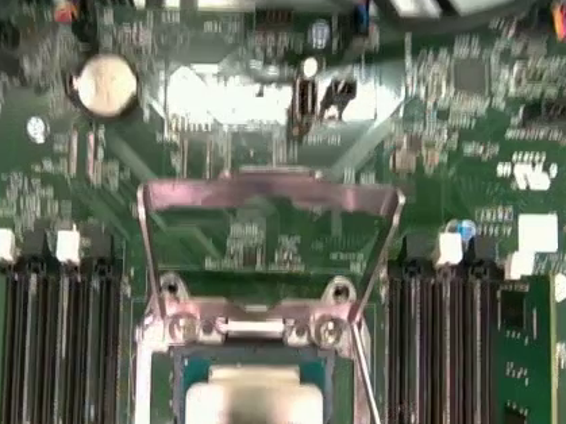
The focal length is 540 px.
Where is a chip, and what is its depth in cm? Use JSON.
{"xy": [470, 77], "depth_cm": 18.2}
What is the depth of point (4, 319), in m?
0.173
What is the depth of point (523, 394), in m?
0.154
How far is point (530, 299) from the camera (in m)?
0.153
